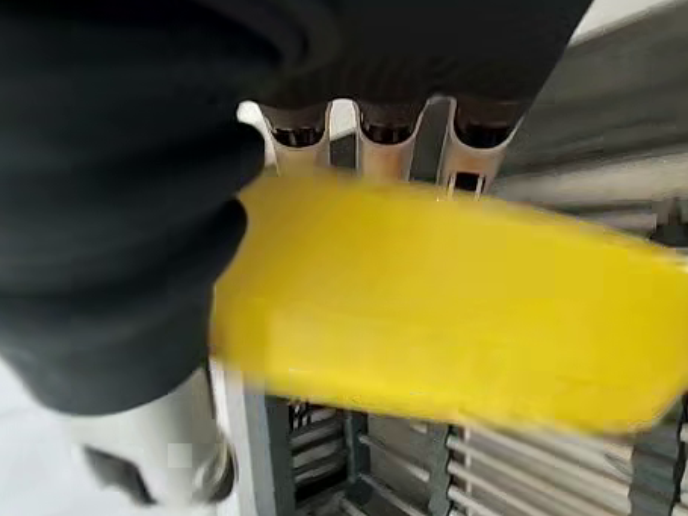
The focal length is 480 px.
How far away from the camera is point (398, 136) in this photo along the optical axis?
0.135 meters

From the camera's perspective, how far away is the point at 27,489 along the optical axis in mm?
359

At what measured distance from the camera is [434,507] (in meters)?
0.281

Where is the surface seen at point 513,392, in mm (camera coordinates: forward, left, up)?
(111, -40, -32)

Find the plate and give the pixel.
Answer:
[458, 320]

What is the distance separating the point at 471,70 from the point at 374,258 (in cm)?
4.0

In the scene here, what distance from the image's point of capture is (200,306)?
6.1 cm

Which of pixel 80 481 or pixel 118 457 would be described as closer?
pixel 118 457

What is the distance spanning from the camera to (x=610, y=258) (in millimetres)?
115

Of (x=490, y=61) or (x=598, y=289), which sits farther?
(x=598, y=289)

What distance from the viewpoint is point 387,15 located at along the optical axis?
68 mm

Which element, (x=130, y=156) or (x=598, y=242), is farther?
(x=598, y=242)

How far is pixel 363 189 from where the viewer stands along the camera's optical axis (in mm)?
109

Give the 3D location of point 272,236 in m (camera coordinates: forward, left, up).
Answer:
(0.101, 0.015, 0.004)

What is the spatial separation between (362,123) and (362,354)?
0.064 m

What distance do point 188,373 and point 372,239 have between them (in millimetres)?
53

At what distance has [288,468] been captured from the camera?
30.0 cm

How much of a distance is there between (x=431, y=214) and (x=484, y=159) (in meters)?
0.036
